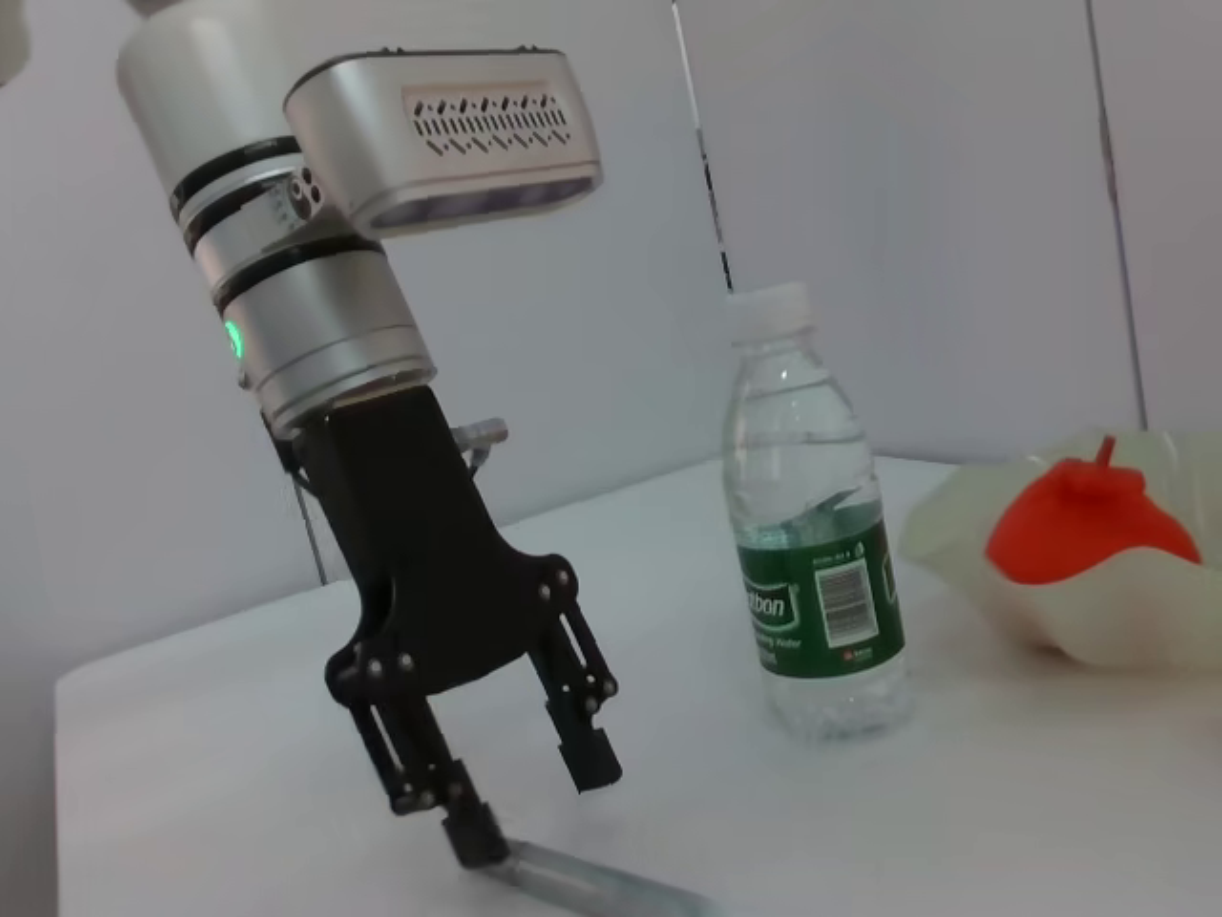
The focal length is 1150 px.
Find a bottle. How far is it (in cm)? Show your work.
Pixel: (804, 497)
Edge pixels: (764, 291), (849, 736)
Size in pixels = √((849 - 764)² + (736 - 291)²) = 453 px
Physical size ≈ 17.4 cm
Distance from the camera = focal length · physical size / size in pixels = 1150 · 17.4 / 453 = 44.2 cm
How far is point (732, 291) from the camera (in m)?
1.021
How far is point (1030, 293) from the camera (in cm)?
73.1
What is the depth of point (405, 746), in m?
0.346
